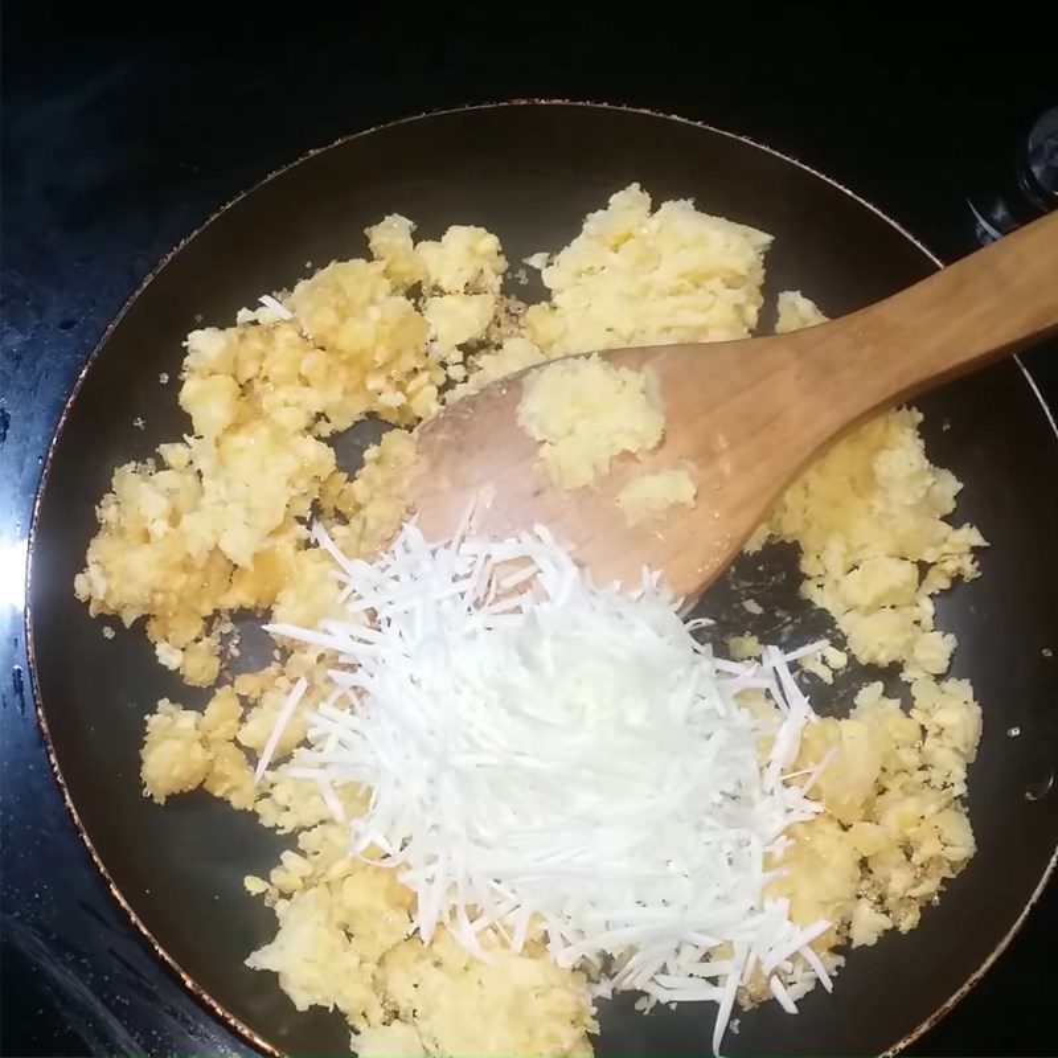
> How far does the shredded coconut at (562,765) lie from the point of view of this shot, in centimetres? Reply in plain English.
In this image, the depth of the shredded coconut at (562,765) is roughly 33.2 centimetres.
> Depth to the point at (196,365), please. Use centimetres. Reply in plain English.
Along the camera's viewing axis, the point at (196,365) is 36.1 centimetres out.
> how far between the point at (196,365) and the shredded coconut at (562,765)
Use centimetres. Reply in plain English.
The 3D distance between the point at (196,365) and the shredded coconut at (562,765) comes to 11.8 centimetres.
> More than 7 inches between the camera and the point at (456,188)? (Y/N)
Y
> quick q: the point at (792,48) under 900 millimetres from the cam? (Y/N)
Y
